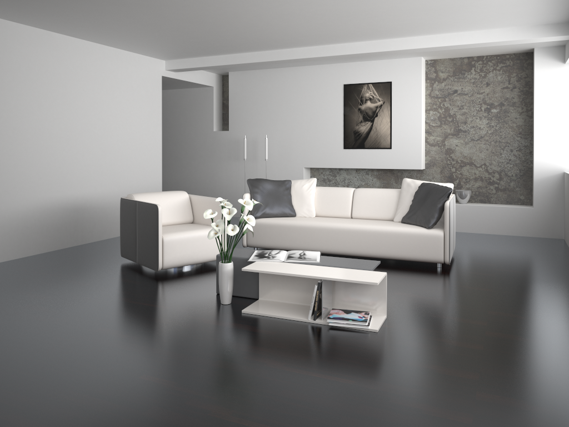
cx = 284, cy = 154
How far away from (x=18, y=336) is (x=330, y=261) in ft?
6.97

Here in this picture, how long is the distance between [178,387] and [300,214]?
11.3 feet

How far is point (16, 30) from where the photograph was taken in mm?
5172

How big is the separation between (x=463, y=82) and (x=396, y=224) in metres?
3.04

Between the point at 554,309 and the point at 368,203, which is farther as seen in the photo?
the point at 368,203

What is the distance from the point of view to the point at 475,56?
23.1 feet

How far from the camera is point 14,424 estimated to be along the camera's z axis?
2.06 meters

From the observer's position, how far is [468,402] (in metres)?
2.24

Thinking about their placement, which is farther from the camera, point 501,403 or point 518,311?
point 518,311

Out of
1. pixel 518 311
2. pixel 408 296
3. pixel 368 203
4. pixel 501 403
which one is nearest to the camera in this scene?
pixel 501 403

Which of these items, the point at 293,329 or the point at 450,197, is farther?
the point at 450,197

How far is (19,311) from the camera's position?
351 centimetres

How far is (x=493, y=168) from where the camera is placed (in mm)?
6944

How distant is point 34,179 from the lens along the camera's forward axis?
537 cm

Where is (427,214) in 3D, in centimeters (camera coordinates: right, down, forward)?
(143, 60, 488)

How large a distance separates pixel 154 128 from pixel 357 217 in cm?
334

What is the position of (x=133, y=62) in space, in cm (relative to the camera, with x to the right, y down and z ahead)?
(-209, -128, 677)

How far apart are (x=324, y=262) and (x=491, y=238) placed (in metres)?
3.67

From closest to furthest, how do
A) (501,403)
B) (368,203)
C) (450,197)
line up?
(501,403)
(450,197)
(368,203)

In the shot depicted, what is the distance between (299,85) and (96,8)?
12.6ft

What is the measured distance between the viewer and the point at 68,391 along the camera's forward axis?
2.34 meters

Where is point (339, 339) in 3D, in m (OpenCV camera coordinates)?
(0.33, 1.13, 2.97)

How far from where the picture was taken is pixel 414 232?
4.80 m
